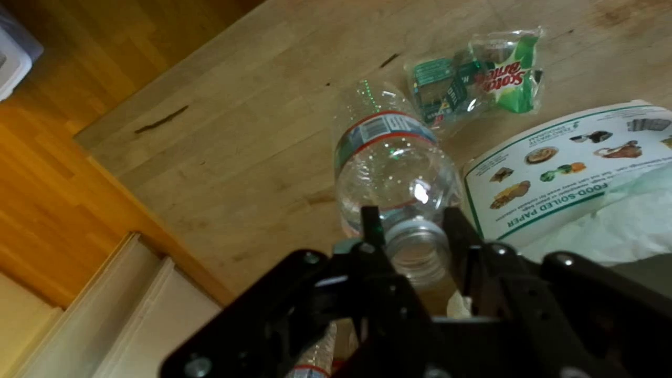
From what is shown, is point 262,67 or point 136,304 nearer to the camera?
point 262,67

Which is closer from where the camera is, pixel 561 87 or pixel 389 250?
pixel 389 250

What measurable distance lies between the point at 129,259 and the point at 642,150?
6.303 ft

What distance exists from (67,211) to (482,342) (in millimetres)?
2122

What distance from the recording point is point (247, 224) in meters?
0.526

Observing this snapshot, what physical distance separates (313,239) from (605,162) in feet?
1.137

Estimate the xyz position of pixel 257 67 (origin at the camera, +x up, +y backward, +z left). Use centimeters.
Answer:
(12.6, -39.4, 8.3)

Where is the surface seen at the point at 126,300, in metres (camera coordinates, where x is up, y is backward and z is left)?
(-0.479, -1.674, 0.923)

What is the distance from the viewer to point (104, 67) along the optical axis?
1.356 meters

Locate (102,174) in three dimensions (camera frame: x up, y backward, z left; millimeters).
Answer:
(67, -1628, 999)

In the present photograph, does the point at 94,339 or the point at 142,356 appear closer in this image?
the point at 94,339

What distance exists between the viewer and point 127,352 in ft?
5.158

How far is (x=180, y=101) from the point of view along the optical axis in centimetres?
42.5

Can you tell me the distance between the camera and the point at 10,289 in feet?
6.626

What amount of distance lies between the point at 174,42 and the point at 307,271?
138.6cm

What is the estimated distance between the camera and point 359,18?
35.9 cm

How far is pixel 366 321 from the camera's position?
0.338 feet

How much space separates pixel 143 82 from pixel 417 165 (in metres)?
1.448

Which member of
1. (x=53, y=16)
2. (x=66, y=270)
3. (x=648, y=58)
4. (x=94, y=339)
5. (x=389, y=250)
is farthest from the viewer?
(x=66, y=270)

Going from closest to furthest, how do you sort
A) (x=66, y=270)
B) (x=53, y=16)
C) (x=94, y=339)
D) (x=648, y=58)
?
(x=648, y=58) < (x=53, y=16) < (x=94, y=339) < (x=66, y=270)

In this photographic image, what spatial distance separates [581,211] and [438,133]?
0.147 metres

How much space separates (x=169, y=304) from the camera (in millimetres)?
1812

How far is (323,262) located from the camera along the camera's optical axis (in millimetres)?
119
